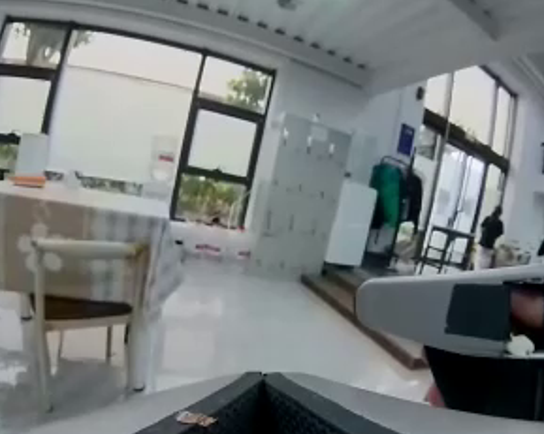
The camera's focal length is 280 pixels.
How far back from the lens is the chair near 83,307? A rough figure will do. Tell me briefly.
Answer:
0.9m, roughly.
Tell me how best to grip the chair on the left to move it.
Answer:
Hold it firmly by the backrest frame.
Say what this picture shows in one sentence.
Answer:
A bright indoor room with a cloth-covered table and a chair on the left, pale lockers by the far wall, and clothes hanging near a raised area on the right.
How far back from the lens is the point at 258,190? A rough figure will do. Tell me briefly.
Answer:
About 3.4m.
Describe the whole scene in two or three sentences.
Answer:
The view is tilted and shows a bright room with white walls, a glossy pale floor and large dark-framed windows. A table with a pale cloth and a chair stand on the left, and a block of light-coloured lockers stands at the back. On the right, a step leads up to a raised area with hanging dark and green clothes, and part of a grey and black object is close to the camera.
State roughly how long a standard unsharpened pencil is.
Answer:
About 19 centimetres.
